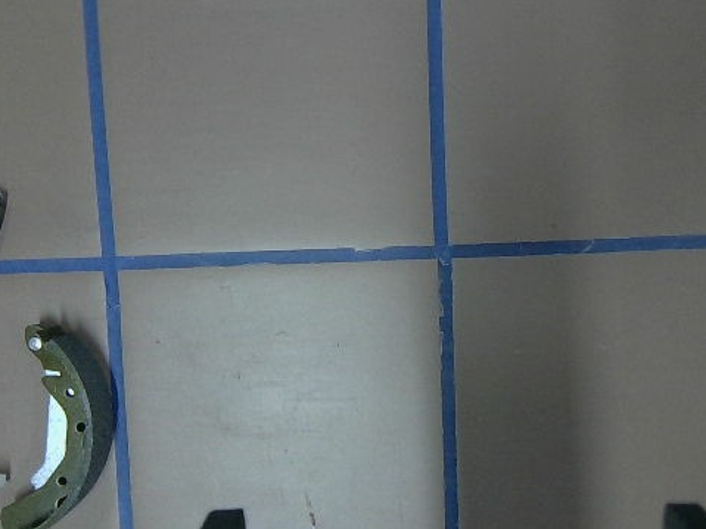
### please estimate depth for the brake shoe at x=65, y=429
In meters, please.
About 0.502 meters.

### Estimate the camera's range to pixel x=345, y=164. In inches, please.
About 19.1 inches.

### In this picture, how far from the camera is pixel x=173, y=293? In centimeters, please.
About 50.1 centimeters.

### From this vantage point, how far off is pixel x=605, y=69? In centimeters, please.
About 46.8 centimeters.

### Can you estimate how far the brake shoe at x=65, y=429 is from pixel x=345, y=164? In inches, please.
About 10.9 inches.

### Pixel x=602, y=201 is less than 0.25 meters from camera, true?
No.

